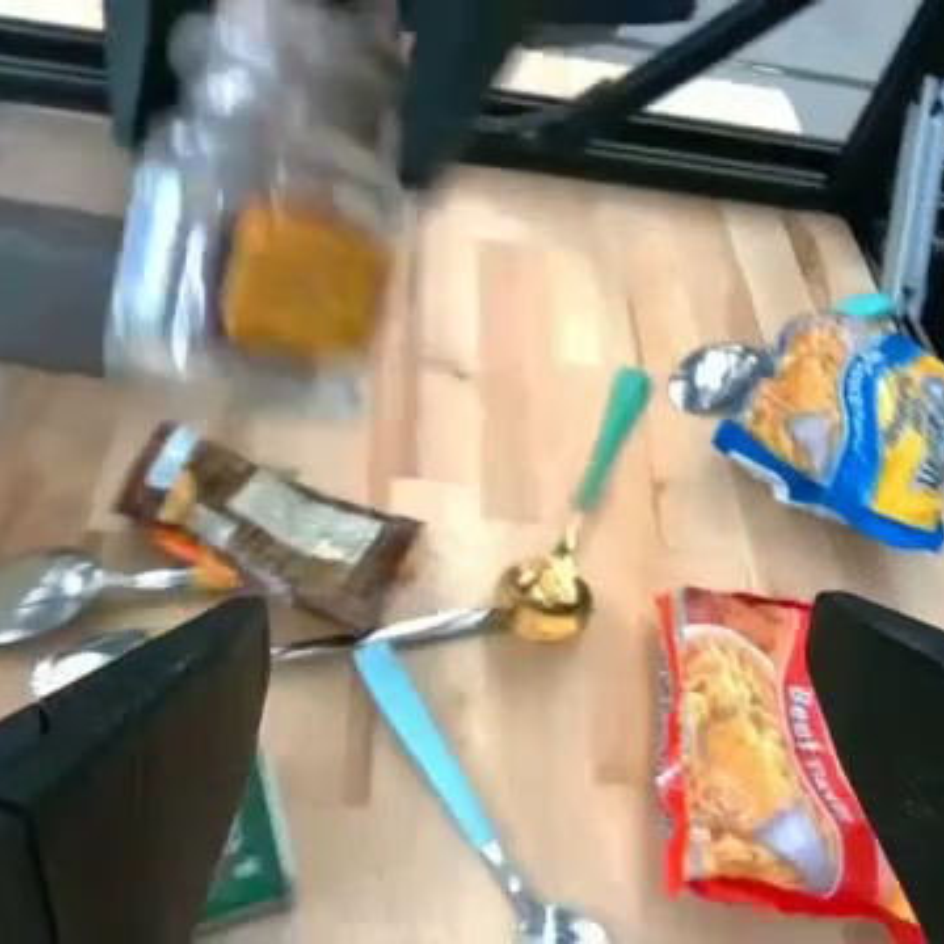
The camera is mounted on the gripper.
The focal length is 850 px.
For a straight-on approach to the green packet at (253, 877), what lateral and vertical repositioning does the gripper need first, in centimeters? Left by 7.8 cm, down by 15.3 cm
fingertips to the green packet at (253, 877), forward component along the gripper's pointing direction only, in centimeters? 11.0 cm
